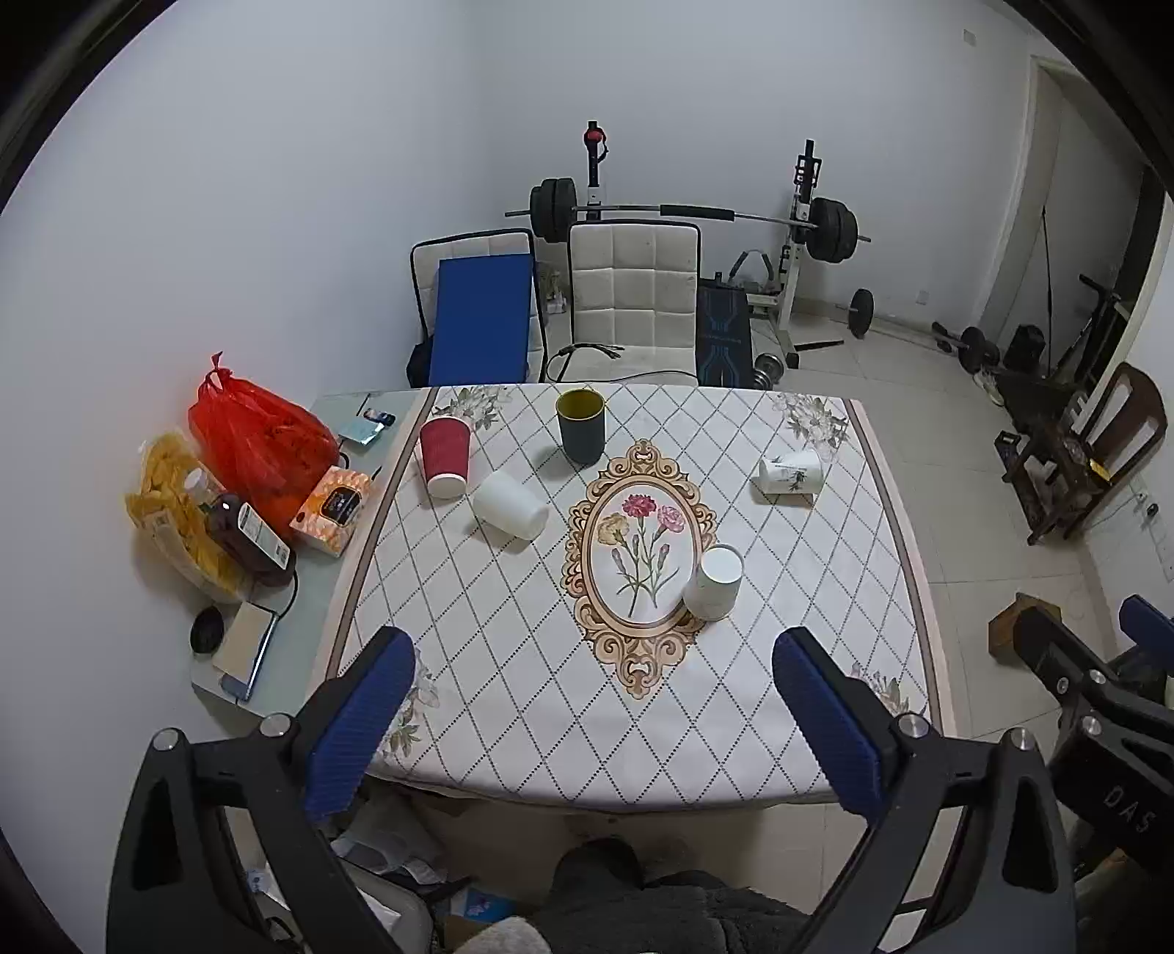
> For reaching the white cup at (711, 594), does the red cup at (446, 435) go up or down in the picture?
Down.
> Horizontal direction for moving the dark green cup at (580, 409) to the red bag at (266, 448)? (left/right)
Left.
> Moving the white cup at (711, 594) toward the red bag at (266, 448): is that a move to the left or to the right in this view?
Left.
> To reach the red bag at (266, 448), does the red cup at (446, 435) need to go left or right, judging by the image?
Left.
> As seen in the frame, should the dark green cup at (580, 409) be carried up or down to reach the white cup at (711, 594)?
Down.
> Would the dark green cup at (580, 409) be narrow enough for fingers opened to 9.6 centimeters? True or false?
True.
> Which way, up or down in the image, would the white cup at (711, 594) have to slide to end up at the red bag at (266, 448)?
Up.
